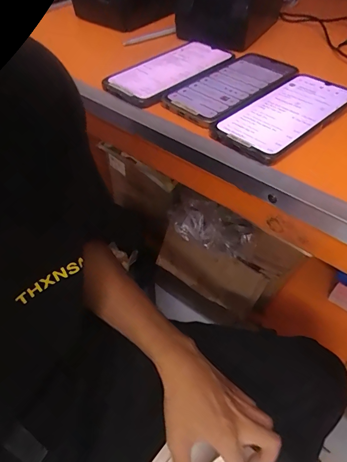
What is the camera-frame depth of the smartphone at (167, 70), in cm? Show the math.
Edge pixels: (120, 98), (230, 52)
Real size parallel to the image plane ≈ 15.1 cm
Apparent size = √((230 - 120)² + (98 - 52)²) = 119 px
Focal length ≈ 350 px
Distance = focal length · real size / apparent size = 350 · 15.1 / 119 = 44.4 cm
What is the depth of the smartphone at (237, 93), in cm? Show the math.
Edge pixels: (162, 104), (297, 69)
Real size parallel to the image plane ≈ 16.5 cm
Apparent size = √((297 - 162)² + (104 - 69)²) = 139 px
Distance = focal length · real size / apparent size = 350 · 16.5 / 139 = 41.5 cm
